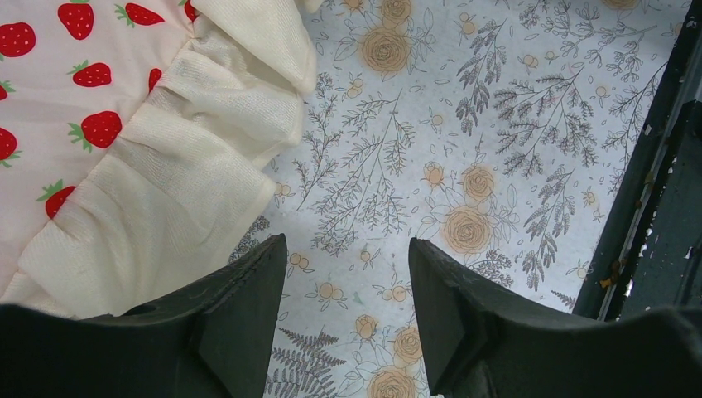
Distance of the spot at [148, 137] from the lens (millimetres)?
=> Roughly 165 mm
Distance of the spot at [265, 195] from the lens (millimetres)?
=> Roughly 211 mm
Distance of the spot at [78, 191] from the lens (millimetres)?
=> Roughly 141 mm
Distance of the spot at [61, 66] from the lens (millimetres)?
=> Roughly 157 mm
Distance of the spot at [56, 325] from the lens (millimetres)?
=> Roughly 39 mm
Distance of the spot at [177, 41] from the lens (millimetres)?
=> Roughly 178 mm
